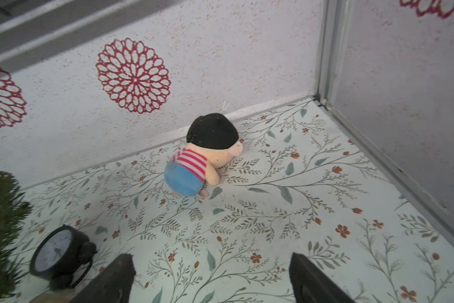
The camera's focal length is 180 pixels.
Suppose the striped plush doll at pixel [213, 145] stays put and the black clock at pixel [67, 250] gets nudged toward it. Seen from the camera, does the black clock at pixel [67, 250] slide right or left?
A) right
B) left
-> A
To crop this photo so the black clock at pixel [67, 250] stays in but the striped plush doll at pixel [213, 145] is cut off, which side should I trim from, right or left?
A) left
B) right
-> B
Would the black clock at pixel [67, 250] have a smaller row number than the striped plush doll at pixel [213, 145] in an image array where row 0 is the top?
A) no
B) yes
-> A
